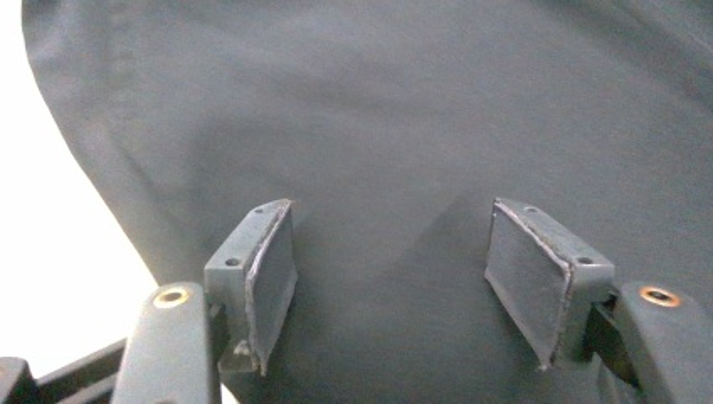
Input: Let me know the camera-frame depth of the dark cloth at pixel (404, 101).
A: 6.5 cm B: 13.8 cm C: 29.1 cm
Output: B: 13.8 cm
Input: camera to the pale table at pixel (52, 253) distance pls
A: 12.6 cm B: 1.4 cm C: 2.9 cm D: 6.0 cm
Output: A: 12.6 cm
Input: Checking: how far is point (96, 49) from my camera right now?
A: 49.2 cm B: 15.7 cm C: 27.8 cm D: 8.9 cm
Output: B: 15.7 cm
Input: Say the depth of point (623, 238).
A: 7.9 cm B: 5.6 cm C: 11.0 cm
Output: C: 11.0 cm
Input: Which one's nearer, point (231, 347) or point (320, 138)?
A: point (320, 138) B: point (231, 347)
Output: B: point (231, 347)
